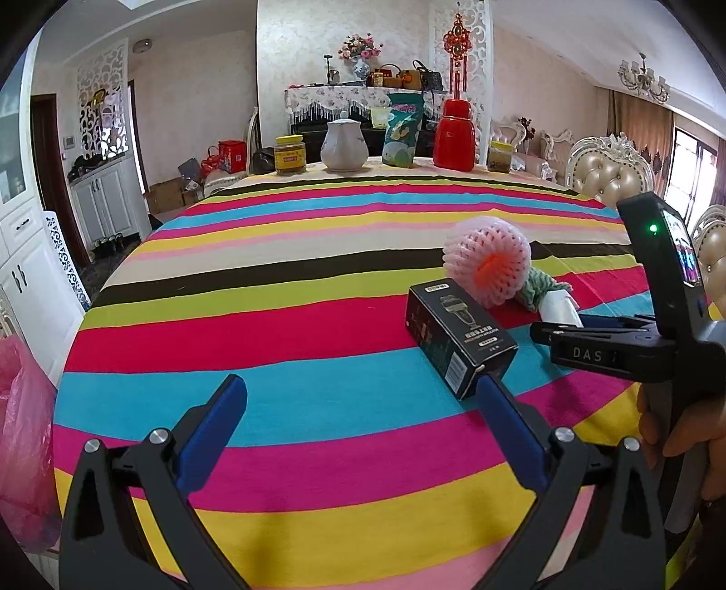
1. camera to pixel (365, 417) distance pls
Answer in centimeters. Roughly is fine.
16 cm.
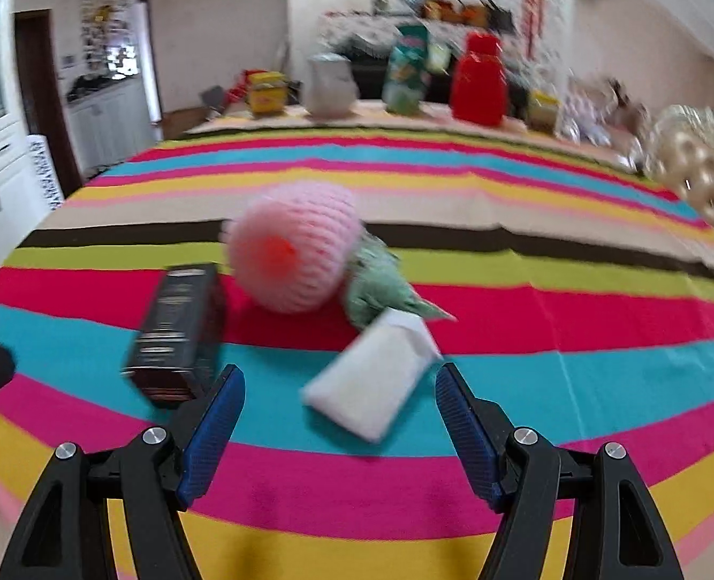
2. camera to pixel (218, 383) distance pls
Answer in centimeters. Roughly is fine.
10 cm.
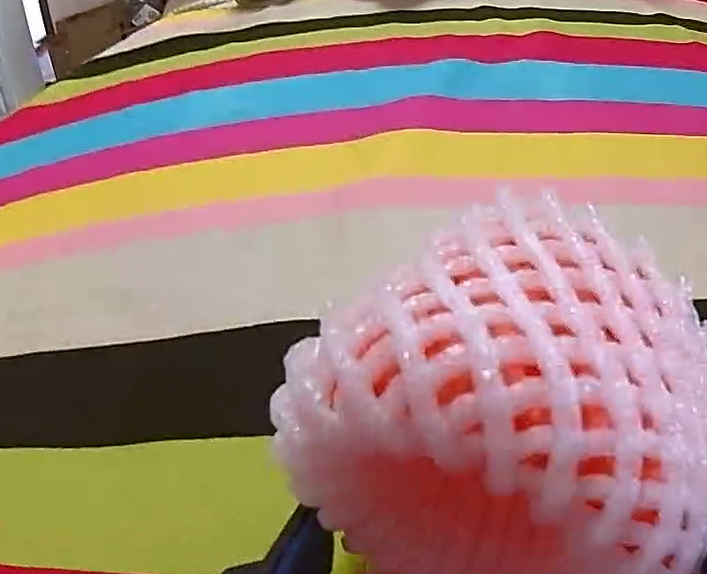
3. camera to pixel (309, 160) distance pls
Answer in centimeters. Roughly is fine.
27 cm.
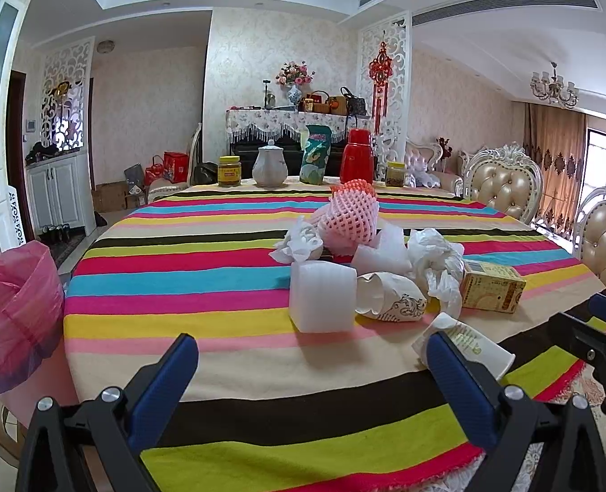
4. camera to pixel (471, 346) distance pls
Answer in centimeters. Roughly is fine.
18 cm.
